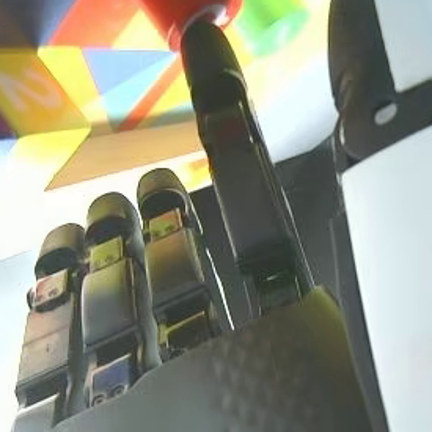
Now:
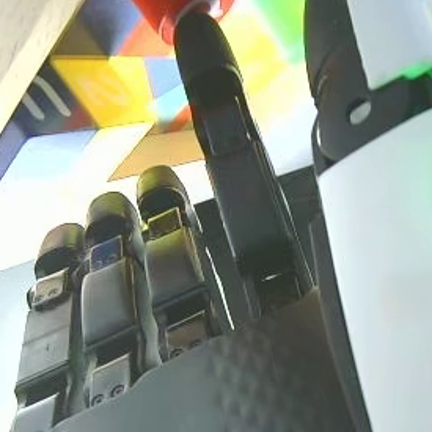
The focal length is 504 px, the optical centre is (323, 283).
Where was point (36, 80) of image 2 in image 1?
out of view
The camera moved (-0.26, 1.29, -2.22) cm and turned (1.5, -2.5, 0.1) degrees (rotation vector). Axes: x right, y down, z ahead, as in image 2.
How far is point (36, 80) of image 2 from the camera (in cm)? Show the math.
Same point in image 1: out of view, so can't triangulate
Estimated depth ~ 13.0 cm
